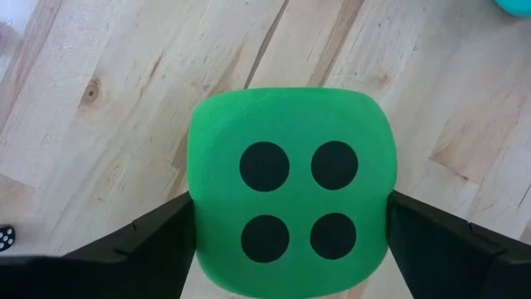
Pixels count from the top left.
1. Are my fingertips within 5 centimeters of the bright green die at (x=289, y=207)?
yep
